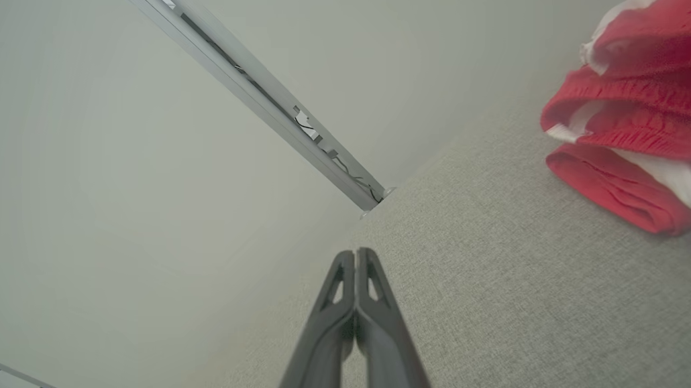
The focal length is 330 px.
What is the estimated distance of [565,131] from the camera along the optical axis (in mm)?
261

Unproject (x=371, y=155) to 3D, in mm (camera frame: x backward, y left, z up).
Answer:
(-689, -53, 78)

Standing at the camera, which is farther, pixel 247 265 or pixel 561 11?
pixel 247 265

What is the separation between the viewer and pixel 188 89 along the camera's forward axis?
633 mm

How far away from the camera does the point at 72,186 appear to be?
673mm

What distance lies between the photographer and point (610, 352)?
0.167m

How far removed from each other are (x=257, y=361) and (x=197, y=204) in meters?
0.402

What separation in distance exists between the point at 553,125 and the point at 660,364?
0.599ft

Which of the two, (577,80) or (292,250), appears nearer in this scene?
(577,80)

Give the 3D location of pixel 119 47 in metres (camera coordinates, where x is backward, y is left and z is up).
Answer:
(-0.604, 0.394, 0.254)

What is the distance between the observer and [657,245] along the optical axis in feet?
0.633

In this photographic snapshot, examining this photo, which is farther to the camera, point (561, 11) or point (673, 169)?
point (561, 11)

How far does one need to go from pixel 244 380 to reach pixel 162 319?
0.506 metres

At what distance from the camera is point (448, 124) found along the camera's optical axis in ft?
2.201

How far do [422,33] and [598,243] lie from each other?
50.8 centimetres

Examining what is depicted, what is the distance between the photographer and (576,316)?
19.1cm

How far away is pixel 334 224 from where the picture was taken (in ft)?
2.400
